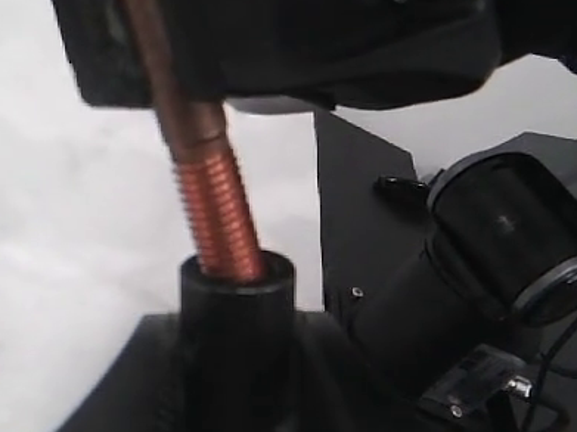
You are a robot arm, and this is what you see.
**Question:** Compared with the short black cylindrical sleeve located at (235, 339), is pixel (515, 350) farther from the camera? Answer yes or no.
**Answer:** yes

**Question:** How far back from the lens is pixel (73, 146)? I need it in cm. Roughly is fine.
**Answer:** 49 cm

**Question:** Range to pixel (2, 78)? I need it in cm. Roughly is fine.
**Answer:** 50 cm

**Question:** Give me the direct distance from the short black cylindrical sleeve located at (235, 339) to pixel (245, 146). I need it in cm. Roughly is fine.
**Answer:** 52 cm

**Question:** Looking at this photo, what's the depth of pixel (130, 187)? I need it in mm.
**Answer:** 493 mm

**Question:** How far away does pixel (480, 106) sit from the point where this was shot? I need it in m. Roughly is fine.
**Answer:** 0.78 m

